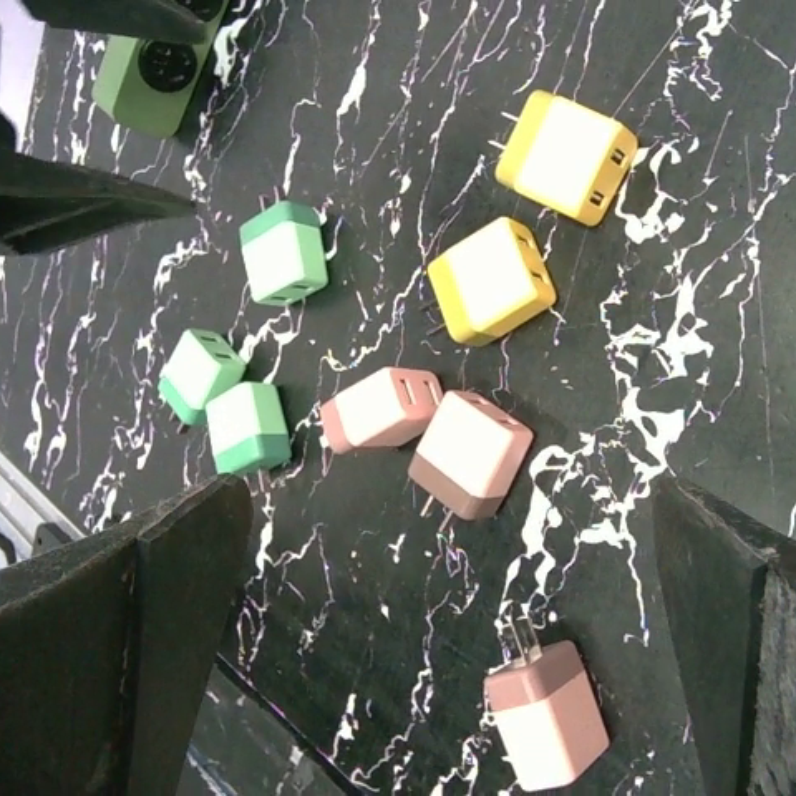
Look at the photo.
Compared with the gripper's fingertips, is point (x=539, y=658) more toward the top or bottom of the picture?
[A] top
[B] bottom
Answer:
[B]
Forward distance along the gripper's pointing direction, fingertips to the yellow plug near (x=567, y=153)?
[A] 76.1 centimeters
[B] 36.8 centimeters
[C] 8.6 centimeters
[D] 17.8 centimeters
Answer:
[D]
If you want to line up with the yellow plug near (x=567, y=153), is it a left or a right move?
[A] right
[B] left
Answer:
[A]
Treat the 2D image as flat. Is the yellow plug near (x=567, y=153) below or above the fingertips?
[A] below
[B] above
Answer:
[B]
